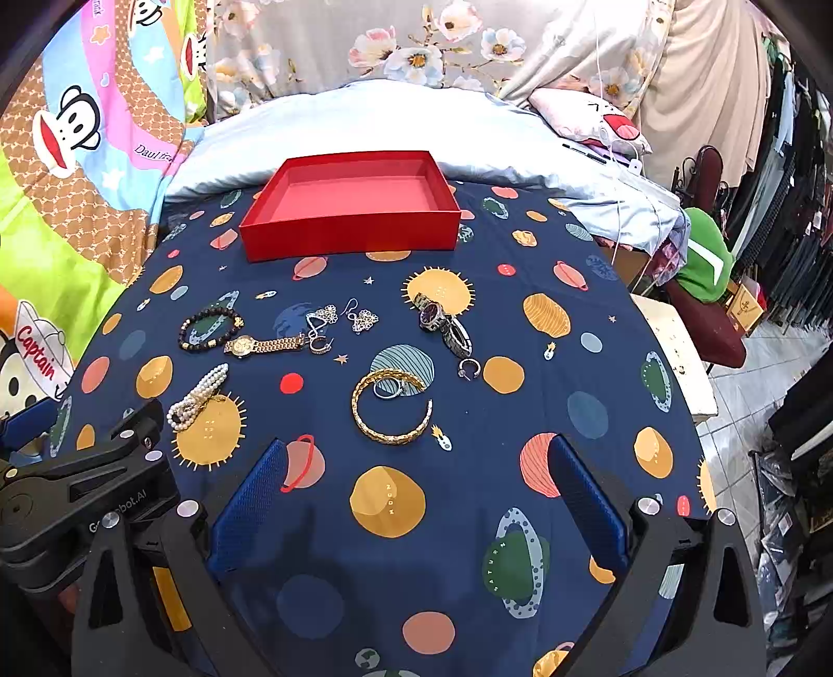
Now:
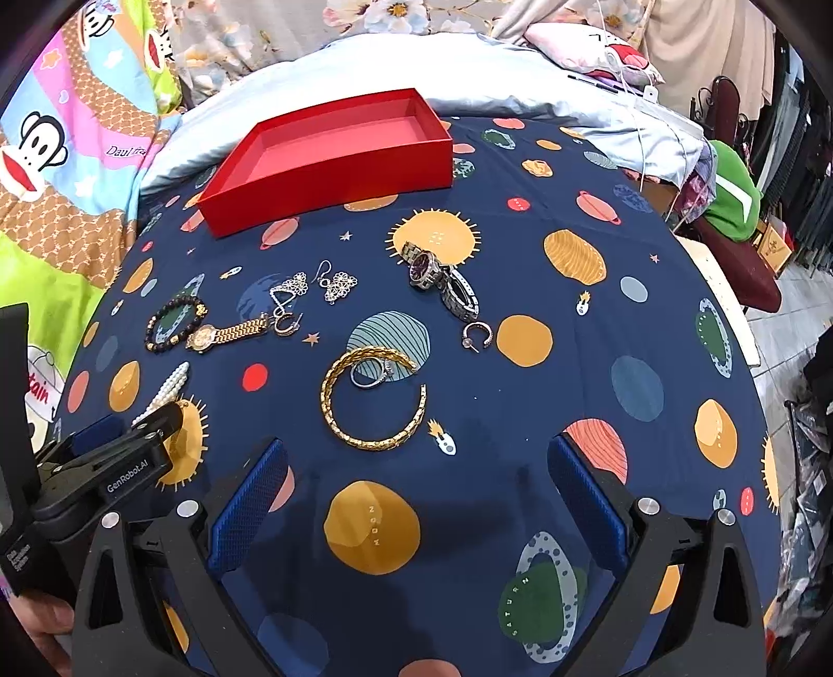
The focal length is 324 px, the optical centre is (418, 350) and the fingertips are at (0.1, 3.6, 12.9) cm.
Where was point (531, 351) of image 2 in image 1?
[508, 382]
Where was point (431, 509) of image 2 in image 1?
[434, 489]
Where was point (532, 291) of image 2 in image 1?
[511, 339]
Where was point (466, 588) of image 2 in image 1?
[458, 550]
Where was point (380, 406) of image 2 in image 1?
[396, 413]
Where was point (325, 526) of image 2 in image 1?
[350, 499]
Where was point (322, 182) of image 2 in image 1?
[348, 231]
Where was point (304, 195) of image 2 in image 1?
[332, 239]
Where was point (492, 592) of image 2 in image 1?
[477, 554]
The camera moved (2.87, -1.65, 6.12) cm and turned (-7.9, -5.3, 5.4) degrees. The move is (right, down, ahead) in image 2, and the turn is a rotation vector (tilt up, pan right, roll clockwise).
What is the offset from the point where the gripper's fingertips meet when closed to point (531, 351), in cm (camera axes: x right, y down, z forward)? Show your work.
In image 1: (508, 382)
Lens distortion: too large to triangulate
Depth by eye ≈ 18.0 cm
Right of the camera ≈ 6.6 cm
Down from the camera ≈ 0.0 cm
From the fingertips = (right, down, depth) − fingertips = (6.6, 0.0, 18.0) − (0.1, 3.6, 12.9) = (6.5, -3.6, 5.1) cm
Would the fingertips close on that exact spot? no
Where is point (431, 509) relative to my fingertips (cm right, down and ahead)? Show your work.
In image 1: (434, 489)
Lens distortion: small
With the camera's turn undone = (434, 489) rotated by (7.9, 5.3, -5.4) degrees = (473, 437)
Shift in y = 437 − 509 = -72 px
Pixels from centre = 437 − 350 = 87 px
Depth = (focal length × move down − pixels from centre × move ahead) ÷ shift = (324 × (-1.65) − 87 × 6.12) ÷ (-72) = (-534.6 − 532.44) ÷ (-72) = -1067.04 ÷ (-72) = 14.8 cm
Right of the camera ≈ 0.7 cm
Down from the camera ≈ 7.9 cm
From the fingertips = (right, down, depth) − fingertips = (0.7, 7.9, 14.8) − (0.1, 3.6, 12.9) = (0.6, 4.3, 1.9) cm
Would the fingertips close on that exact spot? no
